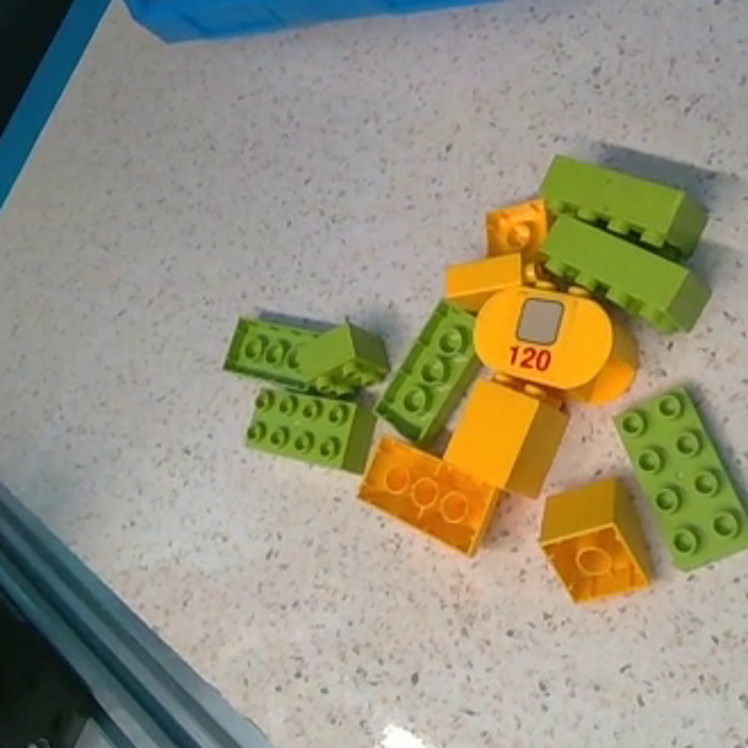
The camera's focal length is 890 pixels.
Q: Moving the center of a region of interest from the orange lego near (417, 487) over to the green lego near (705, 526), is the horizontal move to the left or right?
A: Right
Q: Suppose the orange lego near (417, 487) slid a tiny bit right within the picture. Would its on-screen distance from the green lego near (705, 526) grow?
A: No
Q: Where should a robot be, right or left of the small green brick near (630, 276), to pull it away from the side edge of the picture it's nearest?
A: Left
